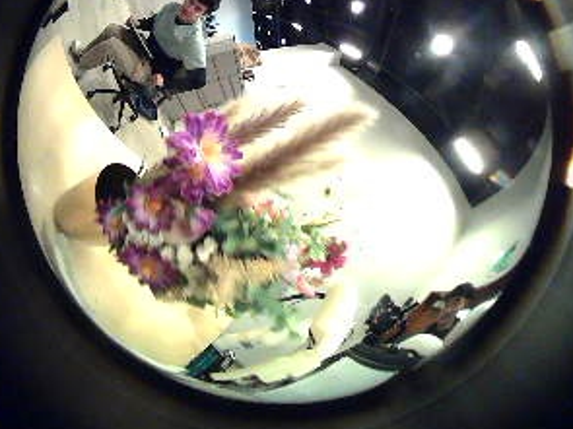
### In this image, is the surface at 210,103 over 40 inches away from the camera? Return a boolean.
true

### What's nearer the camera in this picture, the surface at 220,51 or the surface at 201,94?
the surface at 220,51

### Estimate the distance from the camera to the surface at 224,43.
38.1 inches

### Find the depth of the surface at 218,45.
38.0 inches

